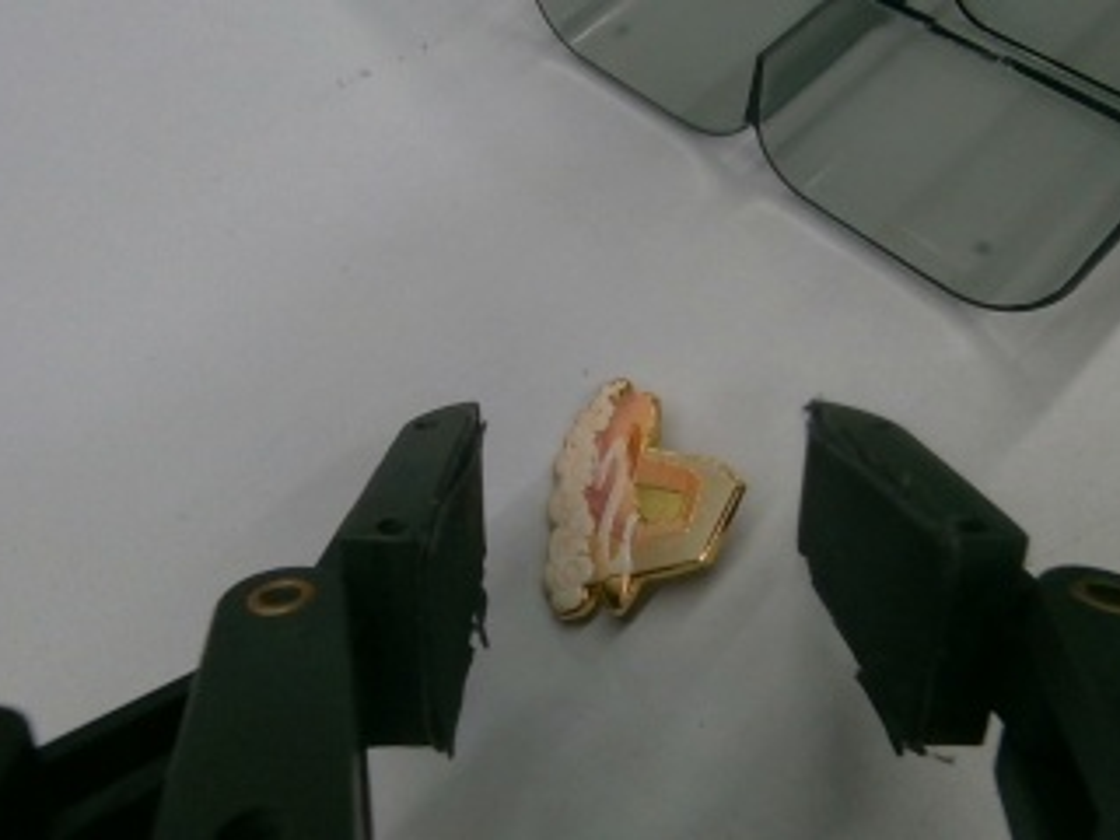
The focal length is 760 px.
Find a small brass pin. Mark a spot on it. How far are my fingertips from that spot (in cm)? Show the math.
Where the fingertips would meet: at (628, 470), depth: about 11.4 cm
Small brass pin: at (642, 502), depth: about 11.3 cm
Forward = object depth - fingertip depth = 11.3 - 11.4 = -0.1 cm
Right of the fingertips: about 0.2 cm
Down from the fingertips: about 0.5 cm
Straight-line distance = sqrt(forward^2 + right^2 + down^2) = sqrt((-0.1)^2 + 0.2^2 + 0.5^2) = 0.5 cm
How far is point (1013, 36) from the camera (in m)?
0.157
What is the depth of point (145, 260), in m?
0.153
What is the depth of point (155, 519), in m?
0.129
